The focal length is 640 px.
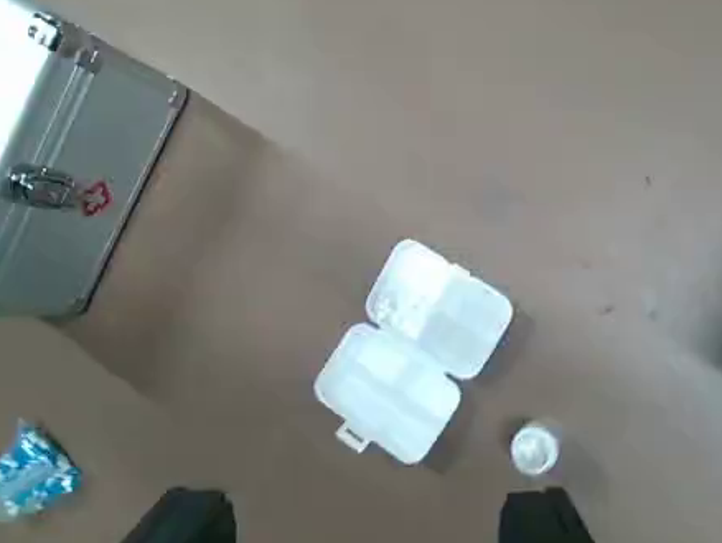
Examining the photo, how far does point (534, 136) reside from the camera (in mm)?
502

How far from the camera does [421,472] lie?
0.516 metres

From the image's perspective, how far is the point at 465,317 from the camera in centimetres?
49.3

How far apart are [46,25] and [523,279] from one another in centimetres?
39.6

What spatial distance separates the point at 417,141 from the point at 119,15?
0.339 metres

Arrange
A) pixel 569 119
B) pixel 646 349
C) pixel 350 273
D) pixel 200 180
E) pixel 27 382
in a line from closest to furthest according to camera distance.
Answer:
1. pixel 646 349
2. pixel 569 119
3. pixel 350 273
4. pixel 200 180
5. pixel 27 382

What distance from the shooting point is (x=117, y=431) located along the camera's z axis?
0.627 metres

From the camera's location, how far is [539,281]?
493 mm

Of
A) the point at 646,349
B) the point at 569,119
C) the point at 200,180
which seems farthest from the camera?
the point at 200,180

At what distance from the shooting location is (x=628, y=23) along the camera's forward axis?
0.481 meters

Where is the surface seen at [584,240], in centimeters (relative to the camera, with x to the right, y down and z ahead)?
(17.3, -2.4, 48.3)

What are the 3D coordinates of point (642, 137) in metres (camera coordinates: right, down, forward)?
(0.213, -0.101, 0.472)

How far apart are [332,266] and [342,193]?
0.063 metres

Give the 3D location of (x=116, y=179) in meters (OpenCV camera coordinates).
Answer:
(-0.217, -0.082, 0.590)

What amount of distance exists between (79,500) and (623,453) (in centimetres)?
51.6

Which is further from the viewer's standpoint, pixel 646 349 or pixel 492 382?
pixel 492 382

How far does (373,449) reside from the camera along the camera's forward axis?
0.533m

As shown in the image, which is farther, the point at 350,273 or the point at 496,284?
the point at 350,273

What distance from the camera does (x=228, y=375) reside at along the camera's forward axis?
588 millimetres

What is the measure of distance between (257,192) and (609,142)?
303 millimetres

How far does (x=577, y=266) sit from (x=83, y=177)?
41.3 centimetres

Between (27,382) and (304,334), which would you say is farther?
(27,382)

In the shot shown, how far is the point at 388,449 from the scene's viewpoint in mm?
500
